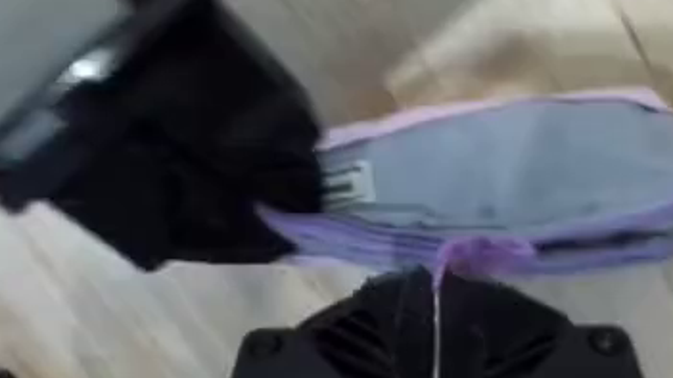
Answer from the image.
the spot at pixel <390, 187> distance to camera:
31.0 centimeters.
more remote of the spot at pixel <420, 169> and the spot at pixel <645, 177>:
The spot at pixel <420, 169>.
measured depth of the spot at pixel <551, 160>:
27.5 centimeters.
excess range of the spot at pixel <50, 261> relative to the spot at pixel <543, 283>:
7.0 centimeters.
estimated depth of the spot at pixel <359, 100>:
36.4 centimeters.
